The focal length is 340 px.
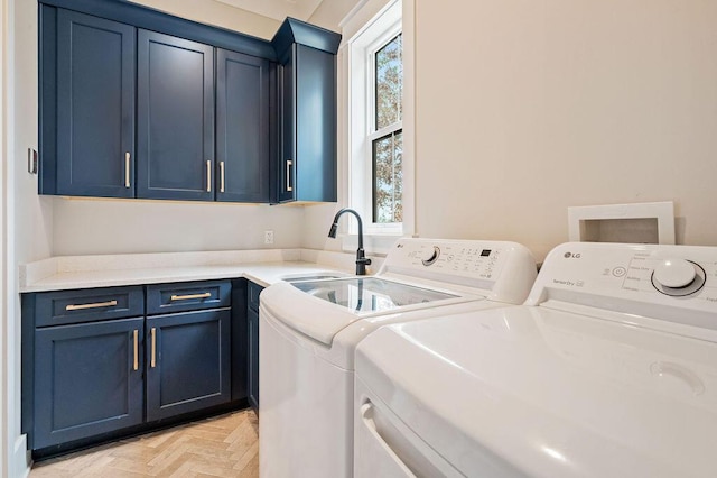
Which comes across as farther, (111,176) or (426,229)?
(111,176)

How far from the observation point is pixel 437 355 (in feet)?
1.75

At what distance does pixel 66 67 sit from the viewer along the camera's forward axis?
1926 millimetres

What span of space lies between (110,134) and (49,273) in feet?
2.85

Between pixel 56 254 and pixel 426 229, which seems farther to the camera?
pixel 56 254

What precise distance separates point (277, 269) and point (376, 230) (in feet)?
2.32

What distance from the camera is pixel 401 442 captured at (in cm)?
52

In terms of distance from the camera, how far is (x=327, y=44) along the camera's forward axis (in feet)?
7.78

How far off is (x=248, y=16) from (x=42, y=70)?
150cm

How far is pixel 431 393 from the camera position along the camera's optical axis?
1.49 feet

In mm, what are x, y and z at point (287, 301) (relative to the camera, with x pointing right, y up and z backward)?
(-198, -173, -962)

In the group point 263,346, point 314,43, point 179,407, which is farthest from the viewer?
point 314,43

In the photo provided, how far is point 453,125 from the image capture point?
1428 mm

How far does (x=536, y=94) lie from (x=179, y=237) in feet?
7.88

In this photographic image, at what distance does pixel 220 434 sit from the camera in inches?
75.6

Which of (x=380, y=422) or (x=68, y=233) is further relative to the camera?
(x=68, y=233)

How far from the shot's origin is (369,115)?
231 cm

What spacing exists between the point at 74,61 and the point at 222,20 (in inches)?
45.0

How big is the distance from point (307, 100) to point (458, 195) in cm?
143

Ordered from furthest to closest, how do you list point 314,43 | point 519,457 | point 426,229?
point 314,43 > point 426,229 > point 519,457

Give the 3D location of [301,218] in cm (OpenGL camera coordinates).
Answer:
(-49, 18, -300)

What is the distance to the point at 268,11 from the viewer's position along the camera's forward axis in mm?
2814

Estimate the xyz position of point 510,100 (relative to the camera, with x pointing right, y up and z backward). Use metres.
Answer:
(0.52, 0.48, -1.19)
